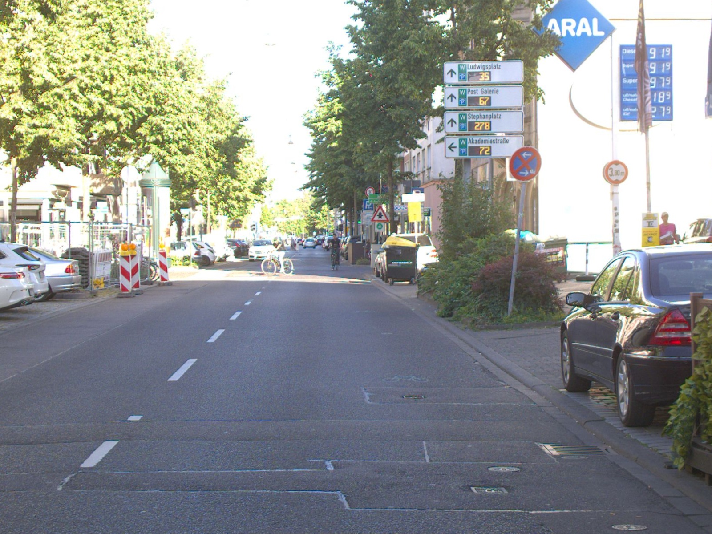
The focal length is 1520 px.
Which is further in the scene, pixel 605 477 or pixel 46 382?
pixel 46 382

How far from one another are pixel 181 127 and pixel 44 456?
41.9 meters

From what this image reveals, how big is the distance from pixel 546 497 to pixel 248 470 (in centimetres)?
207

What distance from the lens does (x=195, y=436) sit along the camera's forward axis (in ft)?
38.4

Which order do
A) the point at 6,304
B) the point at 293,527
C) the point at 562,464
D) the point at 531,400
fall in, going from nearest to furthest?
the point at 293,527 → the point at 562,464 → the point at 531,400 → the point at 6,304

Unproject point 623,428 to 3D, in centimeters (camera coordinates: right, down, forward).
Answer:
(214, 128, 1225)

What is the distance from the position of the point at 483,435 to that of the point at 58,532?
4706 mm

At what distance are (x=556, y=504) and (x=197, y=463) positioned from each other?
2625mm

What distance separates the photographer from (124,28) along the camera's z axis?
180ft

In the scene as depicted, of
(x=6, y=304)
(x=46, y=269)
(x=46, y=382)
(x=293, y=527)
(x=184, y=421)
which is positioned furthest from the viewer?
(x=46, y=269)

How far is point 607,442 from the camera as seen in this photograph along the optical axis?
11.7 meters

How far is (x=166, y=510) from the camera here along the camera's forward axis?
8.65m

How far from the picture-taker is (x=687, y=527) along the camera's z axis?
8296 mm

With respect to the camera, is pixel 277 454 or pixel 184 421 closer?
pixel 277 454

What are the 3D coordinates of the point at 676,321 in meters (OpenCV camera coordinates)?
(2.38, 0.40, 11.34)

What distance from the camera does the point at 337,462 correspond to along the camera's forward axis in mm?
10392

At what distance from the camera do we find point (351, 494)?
360 inches

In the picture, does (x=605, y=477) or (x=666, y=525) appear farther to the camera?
(x=605, y=477)

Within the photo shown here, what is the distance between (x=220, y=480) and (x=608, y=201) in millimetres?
38511

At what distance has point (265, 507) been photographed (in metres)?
8.66

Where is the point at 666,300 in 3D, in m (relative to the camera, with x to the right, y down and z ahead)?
(2.36, 0.25, 11.62)

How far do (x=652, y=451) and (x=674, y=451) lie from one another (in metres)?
0.20

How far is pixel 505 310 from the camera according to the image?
2505cm
